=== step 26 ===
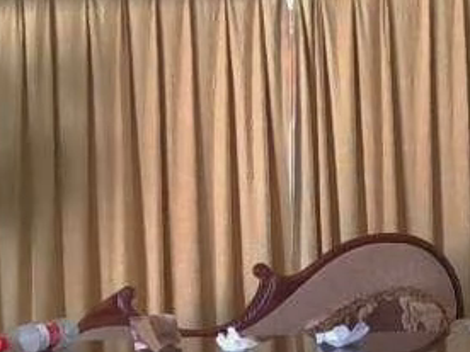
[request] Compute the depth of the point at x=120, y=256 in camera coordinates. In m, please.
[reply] about 3.34 m
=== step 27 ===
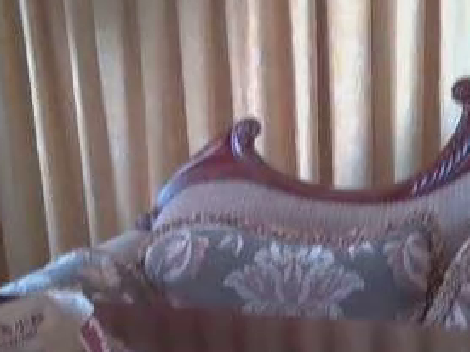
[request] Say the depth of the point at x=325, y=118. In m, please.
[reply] about 2.28 m
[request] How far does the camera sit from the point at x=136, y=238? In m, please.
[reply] about 1.84 m
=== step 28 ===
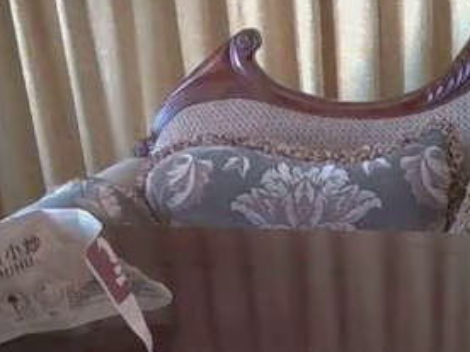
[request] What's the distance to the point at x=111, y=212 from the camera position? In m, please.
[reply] about 1.48 m
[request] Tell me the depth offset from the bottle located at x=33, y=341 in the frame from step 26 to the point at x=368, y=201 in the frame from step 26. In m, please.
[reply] about 1.96 m
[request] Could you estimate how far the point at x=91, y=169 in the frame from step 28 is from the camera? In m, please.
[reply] about 2.56 m
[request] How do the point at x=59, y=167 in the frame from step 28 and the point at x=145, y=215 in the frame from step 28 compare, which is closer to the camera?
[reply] the point at x=145, y=215 in the frame from step 28
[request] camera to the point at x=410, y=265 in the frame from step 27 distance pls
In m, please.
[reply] about 1.43 m
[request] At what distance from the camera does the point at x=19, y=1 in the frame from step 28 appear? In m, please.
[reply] about 2.51 m
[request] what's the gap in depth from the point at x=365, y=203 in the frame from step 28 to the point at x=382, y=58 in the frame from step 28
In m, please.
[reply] about 0.73 m
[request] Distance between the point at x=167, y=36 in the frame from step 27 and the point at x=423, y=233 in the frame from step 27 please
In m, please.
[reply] about 1.34 m
